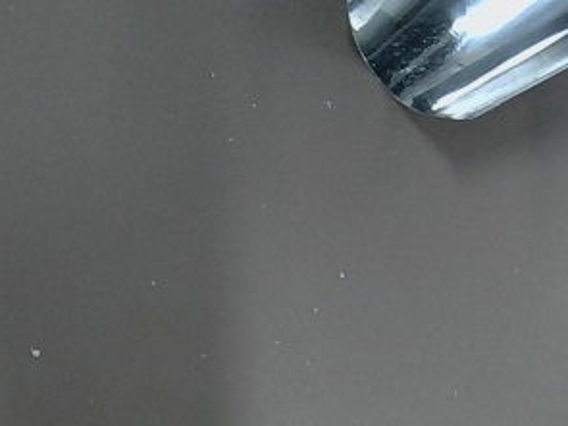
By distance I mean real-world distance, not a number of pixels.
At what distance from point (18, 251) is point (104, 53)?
0.267 ft

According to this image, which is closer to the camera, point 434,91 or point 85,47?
point 434,91

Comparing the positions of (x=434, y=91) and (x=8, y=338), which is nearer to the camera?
(x=434, y=91)

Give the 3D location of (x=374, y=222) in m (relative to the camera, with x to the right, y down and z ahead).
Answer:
(0.034, 0.004, 0.333)

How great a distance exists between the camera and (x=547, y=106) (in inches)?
12.92

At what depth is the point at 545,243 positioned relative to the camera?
0.327 meters

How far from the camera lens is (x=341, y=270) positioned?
33.4 cm

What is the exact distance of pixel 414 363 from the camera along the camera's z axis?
0.330 meters

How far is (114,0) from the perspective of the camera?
1.129ft

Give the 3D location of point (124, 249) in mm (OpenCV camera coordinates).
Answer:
(-60, 14, 342)

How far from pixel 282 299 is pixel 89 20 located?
0.413ft

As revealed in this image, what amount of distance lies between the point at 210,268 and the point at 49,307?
0.063m

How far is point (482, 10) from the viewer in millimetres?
313

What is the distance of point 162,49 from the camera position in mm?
342

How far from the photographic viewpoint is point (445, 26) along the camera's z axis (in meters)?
0.316

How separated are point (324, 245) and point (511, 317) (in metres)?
0.075

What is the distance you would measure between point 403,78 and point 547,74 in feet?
0.167

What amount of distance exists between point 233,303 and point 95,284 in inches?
2.08

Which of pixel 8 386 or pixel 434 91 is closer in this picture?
pixel 434 91

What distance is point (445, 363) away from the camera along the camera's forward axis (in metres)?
0.329

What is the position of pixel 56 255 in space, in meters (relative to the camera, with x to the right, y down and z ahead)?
(-0.085, 0.016, 0.344)
